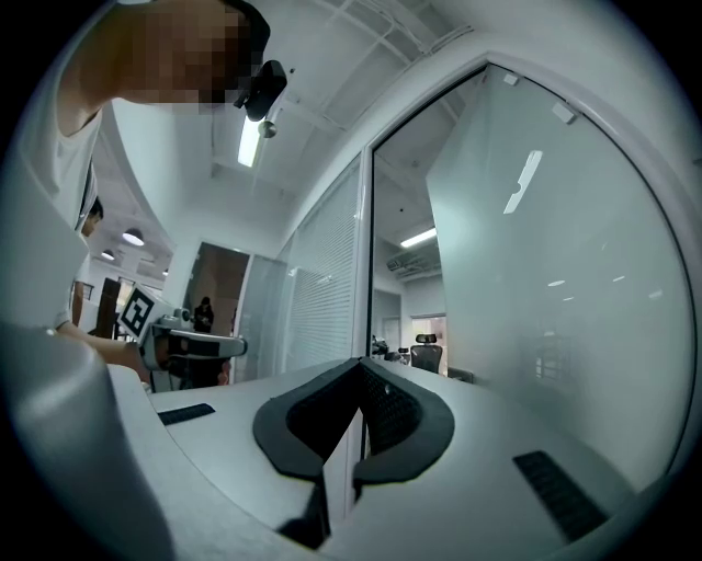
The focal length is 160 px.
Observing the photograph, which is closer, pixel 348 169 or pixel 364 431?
pixel 364 431

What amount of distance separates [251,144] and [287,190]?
1443 mm

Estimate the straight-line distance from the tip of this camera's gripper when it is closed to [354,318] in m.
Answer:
0.467

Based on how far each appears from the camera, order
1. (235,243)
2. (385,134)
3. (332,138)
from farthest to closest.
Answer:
(235,243)
(332,138)
(385,134)

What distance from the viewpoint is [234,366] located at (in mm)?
1896

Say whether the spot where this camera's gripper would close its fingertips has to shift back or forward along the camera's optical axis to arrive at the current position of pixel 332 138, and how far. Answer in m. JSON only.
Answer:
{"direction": "forward", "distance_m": 1.687}

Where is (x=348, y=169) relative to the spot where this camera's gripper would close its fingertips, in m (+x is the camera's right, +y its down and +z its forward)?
(-0.029, -0.776, 0.889)

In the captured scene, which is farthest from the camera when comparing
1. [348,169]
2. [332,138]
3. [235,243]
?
[235,243]

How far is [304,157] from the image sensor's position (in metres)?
2.143

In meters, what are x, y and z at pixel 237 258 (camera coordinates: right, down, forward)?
(-1.914, -0.316, 2.402)

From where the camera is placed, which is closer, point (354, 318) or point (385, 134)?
point (354, 318)

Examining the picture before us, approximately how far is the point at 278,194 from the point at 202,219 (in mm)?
1433

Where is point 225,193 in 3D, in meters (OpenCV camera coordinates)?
(-2.287, -1.498, 2.340)

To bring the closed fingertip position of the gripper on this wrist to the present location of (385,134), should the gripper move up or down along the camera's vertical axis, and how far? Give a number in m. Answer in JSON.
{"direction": "up", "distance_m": 0.861}

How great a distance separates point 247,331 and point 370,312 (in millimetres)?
2312

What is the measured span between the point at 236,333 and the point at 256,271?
0.993 metres

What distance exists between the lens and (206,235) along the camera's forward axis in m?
2.077

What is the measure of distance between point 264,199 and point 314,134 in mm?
1522

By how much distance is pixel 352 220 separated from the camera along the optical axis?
2.505 feet

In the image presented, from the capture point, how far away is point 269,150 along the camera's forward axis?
6.483ft

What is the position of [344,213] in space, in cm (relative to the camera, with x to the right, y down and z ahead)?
(-4.6, -34.5, 85.6)

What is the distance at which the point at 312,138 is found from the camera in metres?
1.850

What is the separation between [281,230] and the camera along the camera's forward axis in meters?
2.740

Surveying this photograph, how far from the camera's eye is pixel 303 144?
1.931m

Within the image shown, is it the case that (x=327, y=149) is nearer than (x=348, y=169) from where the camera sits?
No

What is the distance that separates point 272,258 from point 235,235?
0.738 meters

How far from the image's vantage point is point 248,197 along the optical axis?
8.360 ft
